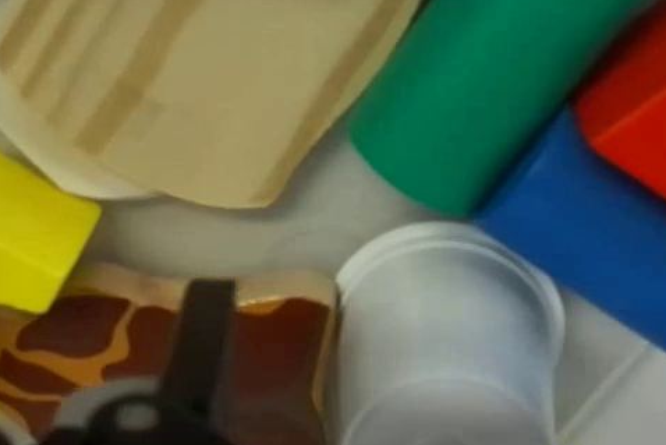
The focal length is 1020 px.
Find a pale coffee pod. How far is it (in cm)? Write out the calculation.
Pixel: (446, 392)
Edges: (331, 377), (555, 391)
Apparent size = √((555 − 331)² + (391 − 377)²) = 224 px
Actual size ≈ 3.9 cm
Distance = focal length × actual size / apparent size = 1020 × 3.9 / 224 = 17.8 cm
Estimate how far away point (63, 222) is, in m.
0.192
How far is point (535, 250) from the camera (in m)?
0.180
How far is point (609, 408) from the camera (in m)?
0.227
